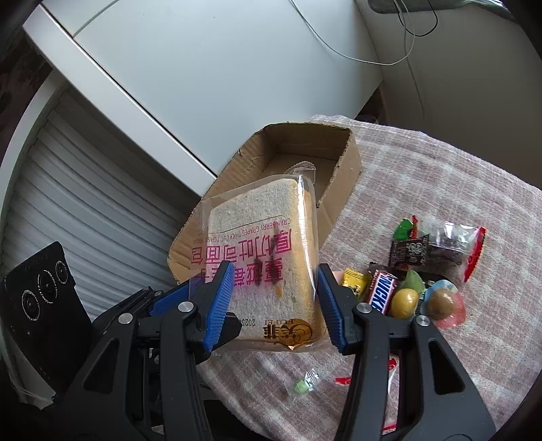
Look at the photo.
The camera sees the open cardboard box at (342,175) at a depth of 20.7cm.
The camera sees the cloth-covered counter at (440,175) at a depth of 18.8cm.
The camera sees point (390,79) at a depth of 49.7cm.
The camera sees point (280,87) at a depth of 32.5cm.
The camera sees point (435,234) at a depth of 14.5cm.
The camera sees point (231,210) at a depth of 14.9cm.
